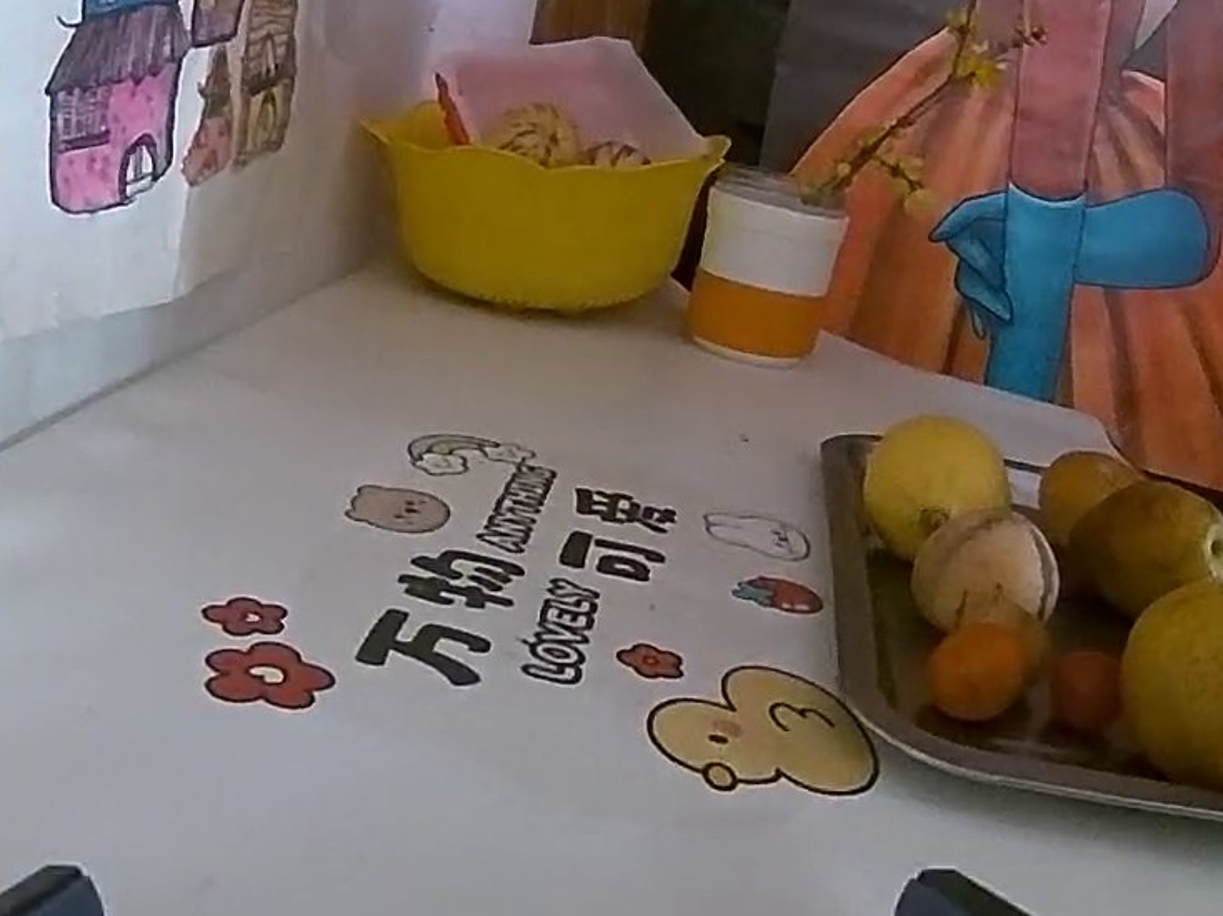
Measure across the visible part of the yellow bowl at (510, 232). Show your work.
Actual size ≈ 16.6 cm
Edges: (395, 195), (687, 233)
Size in pixels = √((687 - 395)² + (233 - 195)²) = 294 px
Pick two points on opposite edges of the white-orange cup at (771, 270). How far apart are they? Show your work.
Actual size ≈ 7.5 cm
Edges: (701, 253), (829, 285)
Size in pixels = √((829 - 701)² + (285 - 253)²) = 132 px
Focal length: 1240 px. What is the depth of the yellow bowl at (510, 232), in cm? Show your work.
Distance = focal length × actual size / size in pixels = 1240 × 16.6 / 294 = 70.0 cm
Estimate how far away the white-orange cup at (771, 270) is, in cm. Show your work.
Distance = focal length × actual size / size in pixels = 1240 × 7.5 / 132 = 70.5 cm
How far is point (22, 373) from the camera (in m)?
0.397
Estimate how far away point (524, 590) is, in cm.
36.0
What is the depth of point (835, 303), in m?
1.017
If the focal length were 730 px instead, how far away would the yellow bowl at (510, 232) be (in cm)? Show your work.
Distance = focal length × actual size / size in pixels = 730 × 16.6 / 294 = 41.2 cm
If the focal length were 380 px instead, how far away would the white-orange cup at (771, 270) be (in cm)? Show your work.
Distance = focal length × actual size / size in pixels = 380 × 7.5 / 132 = 21.6 cm
